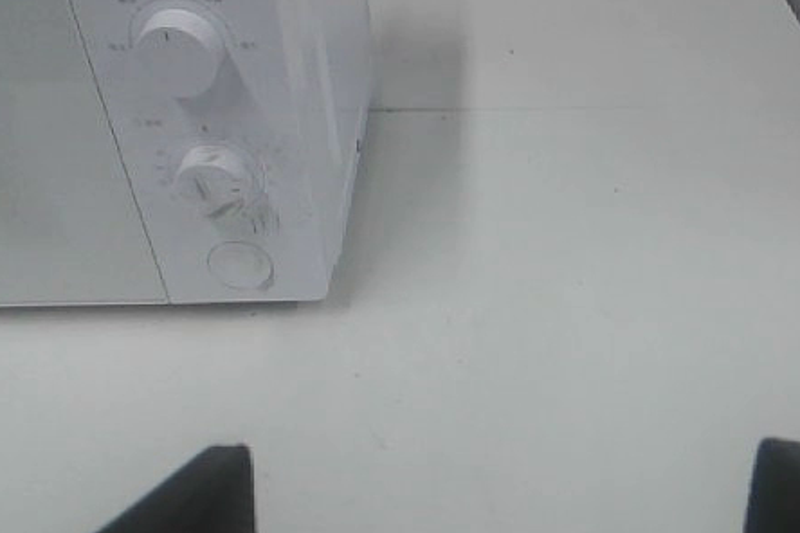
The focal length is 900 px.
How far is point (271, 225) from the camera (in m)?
0.495
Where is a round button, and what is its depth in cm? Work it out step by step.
Location: (240, 263)
Opposite edges: (208, 265), (272, 265)
Size in pixels = 272 - 208 = 64 px
Real size ≈ 3.6 cm
Distance from the camera = focal length · real size / size in pixels = 900 · 3.6 / 64 = 50.6 cm
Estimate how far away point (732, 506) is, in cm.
44.4
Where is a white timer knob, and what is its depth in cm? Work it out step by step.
Location: (181, 47)
Opposite edges: (151, 74), (213, 25)
Size in pixels = √((213 - 151)² + (74 - 25)²) = 79 px
Real size ≈ 3.6 cm
Distance from the camera = focal length · real size / size in pixels = 900 · 3.6 / 79 = 41.0 cm
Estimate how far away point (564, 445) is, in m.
0.473
